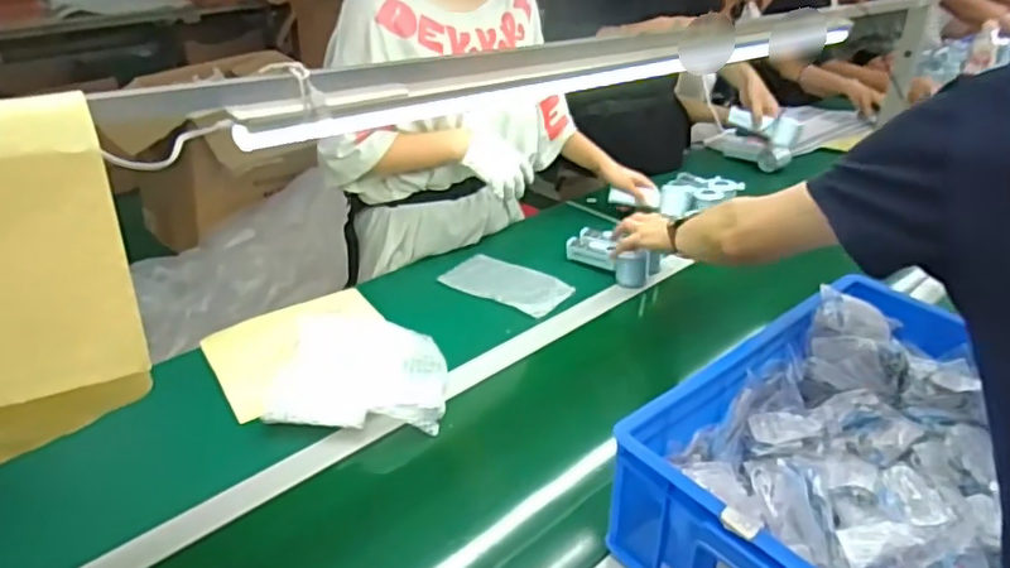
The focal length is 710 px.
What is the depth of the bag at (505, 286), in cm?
120.0
